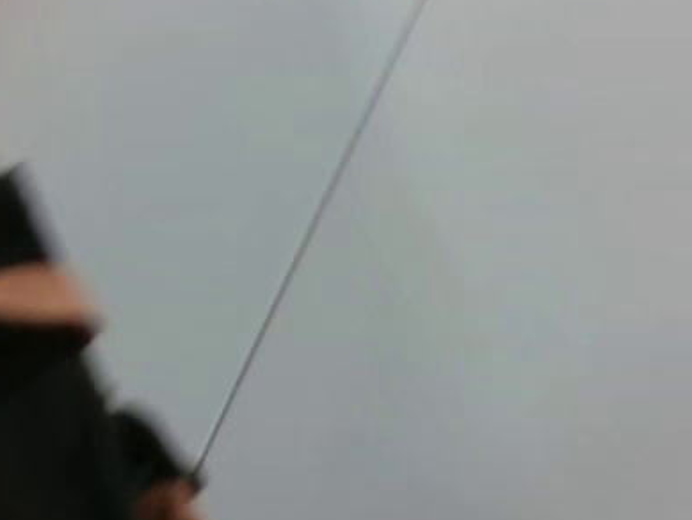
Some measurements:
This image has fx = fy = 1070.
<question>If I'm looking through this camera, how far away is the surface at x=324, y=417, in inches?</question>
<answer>24.7 in.</answer>
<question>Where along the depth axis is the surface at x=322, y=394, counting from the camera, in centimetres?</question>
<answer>63.4 cm.</answer>
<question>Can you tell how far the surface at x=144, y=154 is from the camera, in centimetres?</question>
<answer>77.4 cm.</answer>
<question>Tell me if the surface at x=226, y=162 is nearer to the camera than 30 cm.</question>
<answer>No.</answer>
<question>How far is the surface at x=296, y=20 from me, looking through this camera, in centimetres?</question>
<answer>78.6 cm.</answer>
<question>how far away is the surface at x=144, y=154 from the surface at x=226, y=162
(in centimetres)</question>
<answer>6.9 cm.</answer>
